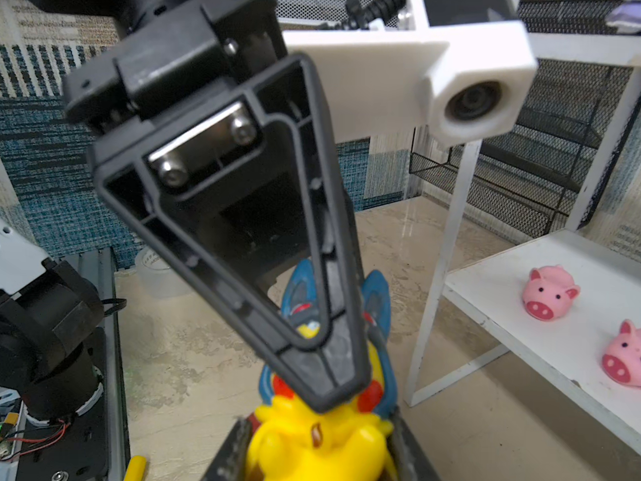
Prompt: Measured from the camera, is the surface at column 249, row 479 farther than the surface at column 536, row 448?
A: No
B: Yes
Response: A

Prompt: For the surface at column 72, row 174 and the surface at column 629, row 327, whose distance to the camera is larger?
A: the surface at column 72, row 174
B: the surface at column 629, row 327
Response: A

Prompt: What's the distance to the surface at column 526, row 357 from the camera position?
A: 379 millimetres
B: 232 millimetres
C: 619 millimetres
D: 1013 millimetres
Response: B

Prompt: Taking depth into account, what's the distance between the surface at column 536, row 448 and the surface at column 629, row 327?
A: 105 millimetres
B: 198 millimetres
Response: B

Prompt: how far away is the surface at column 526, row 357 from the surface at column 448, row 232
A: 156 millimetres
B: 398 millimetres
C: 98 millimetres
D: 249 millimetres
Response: C

